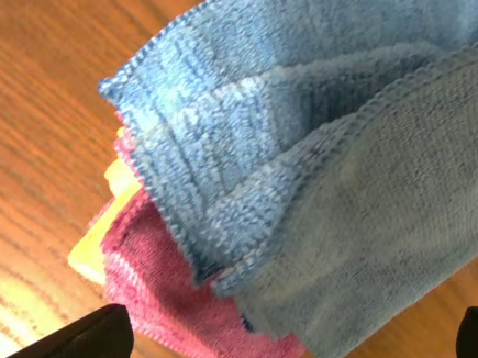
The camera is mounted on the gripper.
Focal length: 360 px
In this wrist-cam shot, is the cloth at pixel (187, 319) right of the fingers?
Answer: No
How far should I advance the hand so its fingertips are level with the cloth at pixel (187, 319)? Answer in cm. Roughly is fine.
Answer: 4 centimetres
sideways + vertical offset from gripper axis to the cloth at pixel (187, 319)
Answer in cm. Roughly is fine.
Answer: Left: 4 centimetres, down: 3 centimetres
